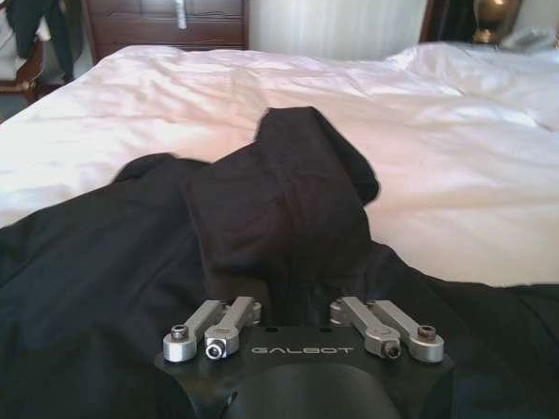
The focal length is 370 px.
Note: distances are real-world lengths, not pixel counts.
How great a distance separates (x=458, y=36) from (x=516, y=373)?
3.610 m

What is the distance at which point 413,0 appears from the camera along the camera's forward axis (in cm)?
319.1

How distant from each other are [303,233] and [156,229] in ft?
0.407

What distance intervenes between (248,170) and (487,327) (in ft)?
0.653

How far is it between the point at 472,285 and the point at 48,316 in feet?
1.024

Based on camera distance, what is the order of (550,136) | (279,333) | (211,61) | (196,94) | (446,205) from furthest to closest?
(211,61)
(196,94)
(550,136)
(446,205)
(279,333)

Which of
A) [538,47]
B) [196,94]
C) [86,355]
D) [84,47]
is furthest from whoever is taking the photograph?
[84,47]

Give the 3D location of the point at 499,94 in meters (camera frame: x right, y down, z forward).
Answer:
(0.530, -0.278, 0.896)

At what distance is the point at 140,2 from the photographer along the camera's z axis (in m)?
2.540

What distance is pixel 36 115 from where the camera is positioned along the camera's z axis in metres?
0.649

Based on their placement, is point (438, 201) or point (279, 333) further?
point (438, 201)

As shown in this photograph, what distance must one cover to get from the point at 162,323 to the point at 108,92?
731mm

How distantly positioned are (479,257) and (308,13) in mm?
3269

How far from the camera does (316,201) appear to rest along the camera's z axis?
0.724ft

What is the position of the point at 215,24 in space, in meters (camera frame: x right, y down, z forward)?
(-0.467, -1.349, 2.672)

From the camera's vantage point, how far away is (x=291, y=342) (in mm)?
131

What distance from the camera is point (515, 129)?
68.4cm

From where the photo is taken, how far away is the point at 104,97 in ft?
2.533

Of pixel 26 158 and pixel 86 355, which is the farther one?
pixel 26 158

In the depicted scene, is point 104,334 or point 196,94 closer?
point 104,334

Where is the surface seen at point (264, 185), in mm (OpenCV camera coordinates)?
(-9, -15, 229)

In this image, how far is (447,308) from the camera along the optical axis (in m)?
0.257

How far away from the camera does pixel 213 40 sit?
2721 mm
